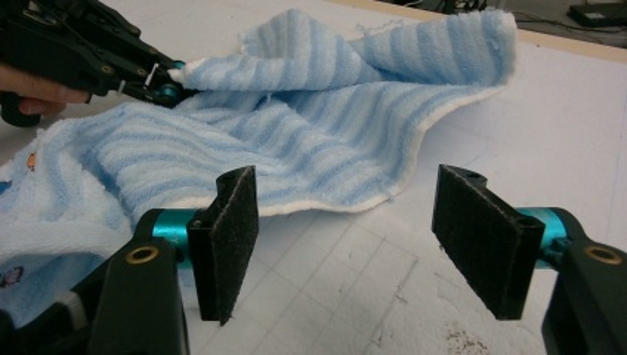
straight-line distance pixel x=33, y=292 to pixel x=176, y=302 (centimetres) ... 13.1
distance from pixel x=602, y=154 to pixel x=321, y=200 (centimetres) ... 18.3
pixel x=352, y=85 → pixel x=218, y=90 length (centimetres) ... 9.6
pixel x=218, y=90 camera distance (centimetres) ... 22.6
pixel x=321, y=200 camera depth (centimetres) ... 18.2
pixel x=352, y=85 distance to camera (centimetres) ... 23.1
